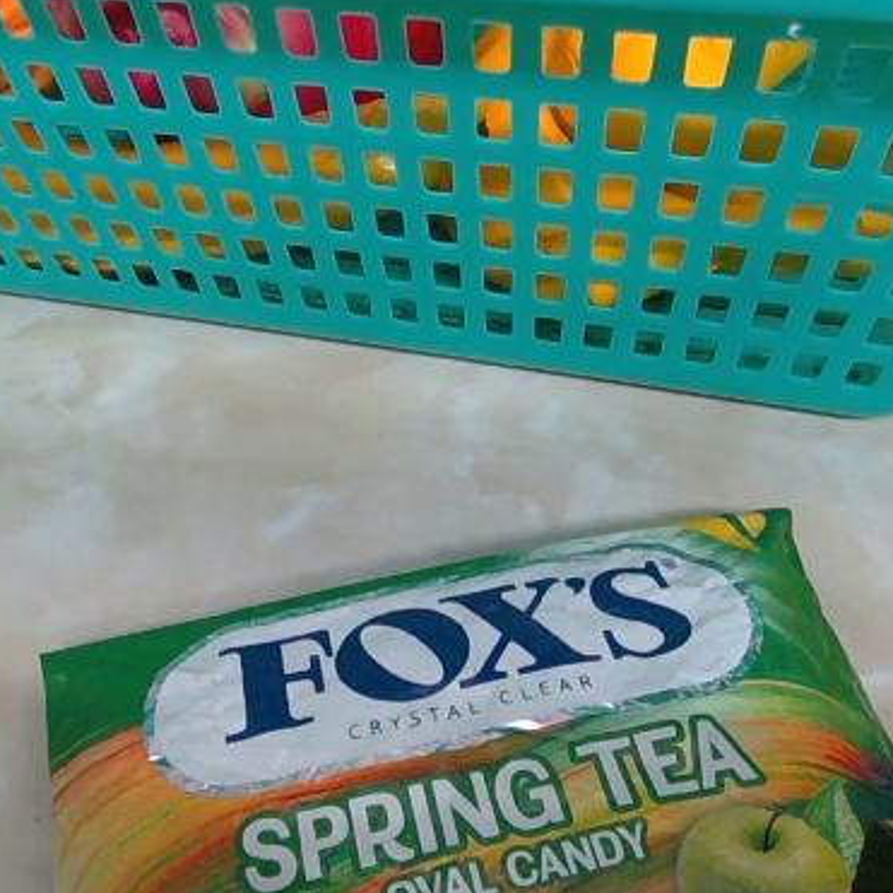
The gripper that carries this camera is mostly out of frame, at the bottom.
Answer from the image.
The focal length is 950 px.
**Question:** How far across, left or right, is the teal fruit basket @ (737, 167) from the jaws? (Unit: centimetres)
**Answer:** right: 5.5 cm

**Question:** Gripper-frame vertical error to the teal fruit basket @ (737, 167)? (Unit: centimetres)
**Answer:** up: 5.6 cm

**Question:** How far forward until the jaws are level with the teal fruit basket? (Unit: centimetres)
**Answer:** roughly 9.1 cm

